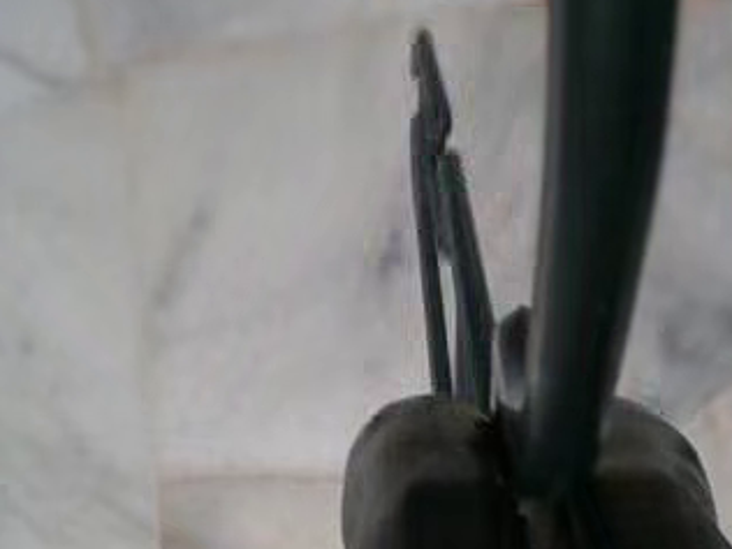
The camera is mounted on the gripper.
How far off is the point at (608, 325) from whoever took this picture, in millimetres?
Around 64 millimetres.
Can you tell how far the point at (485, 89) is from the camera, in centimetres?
I'd say 66.3 centimetres.
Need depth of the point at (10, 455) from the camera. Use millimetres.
Approximately 824 millimetres.
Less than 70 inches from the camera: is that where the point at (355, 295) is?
Yes.
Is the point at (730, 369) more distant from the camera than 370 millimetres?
Yes.
